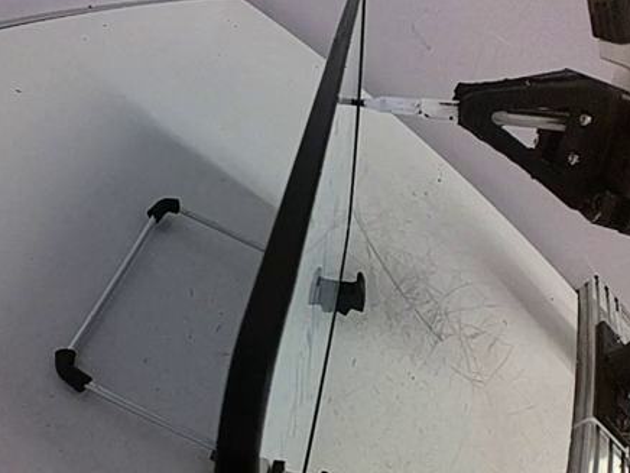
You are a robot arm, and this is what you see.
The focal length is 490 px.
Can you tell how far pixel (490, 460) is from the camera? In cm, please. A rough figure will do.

37 cm, roughly.

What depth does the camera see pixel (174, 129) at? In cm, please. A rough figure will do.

Approximately 42 cm.

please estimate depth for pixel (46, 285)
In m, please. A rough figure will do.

0.26 m or so.

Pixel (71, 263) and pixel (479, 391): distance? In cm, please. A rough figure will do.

Estimated: 35 cm.

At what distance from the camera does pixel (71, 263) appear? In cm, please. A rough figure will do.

Looks like 28 cm.

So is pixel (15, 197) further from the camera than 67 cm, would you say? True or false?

False.

